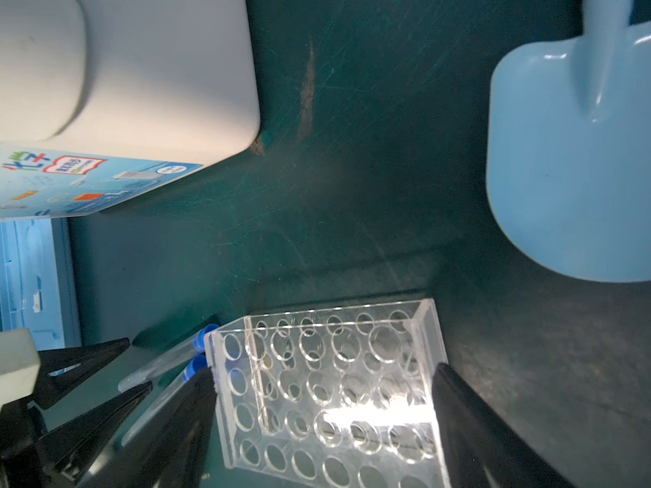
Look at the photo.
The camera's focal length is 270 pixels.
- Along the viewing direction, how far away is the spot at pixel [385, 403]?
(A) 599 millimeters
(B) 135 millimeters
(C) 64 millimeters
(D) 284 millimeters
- B
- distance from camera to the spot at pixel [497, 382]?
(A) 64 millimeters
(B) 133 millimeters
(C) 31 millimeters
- B
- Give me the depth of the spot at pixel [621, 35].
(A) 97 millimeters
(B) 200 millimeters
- A
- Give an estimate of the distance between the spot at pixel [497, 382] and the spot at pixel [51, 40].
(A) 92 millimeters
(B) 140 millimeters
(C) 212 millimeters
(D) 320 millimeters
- C
